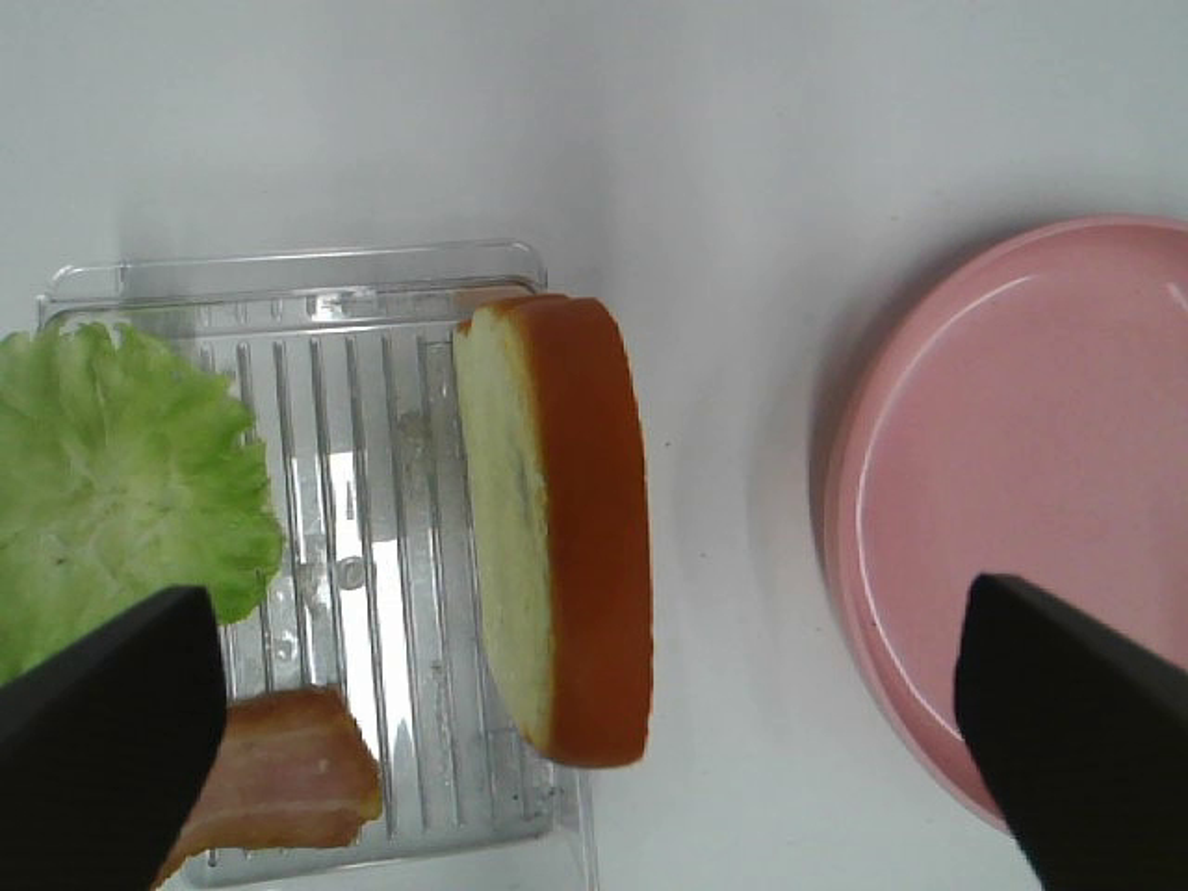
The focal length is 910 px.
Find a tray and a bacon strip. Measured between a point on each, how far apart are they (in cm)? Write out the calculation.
Tray: pixel (331, 342), depth: about 29.6 cm
Bacon strip: pixel (294, 774), depth: about 28.7 cm
Gap in the image plane: about 13.5 cm
Depth gap = 29.6 - 28.7 = 0.9 cm
Total distance = sqrt(gap in the image plane^2 + depth gap^2) = sqrt(13.5^2 + 0.9^2) = 13.5 cm
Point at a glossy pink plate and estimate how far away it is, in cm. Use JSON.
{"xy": [1012, 440], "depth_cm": 32.0}
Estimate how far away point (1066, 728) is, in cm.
9.8
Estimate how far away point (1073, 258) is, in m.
0.312
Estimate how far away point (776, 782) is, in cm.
31.2
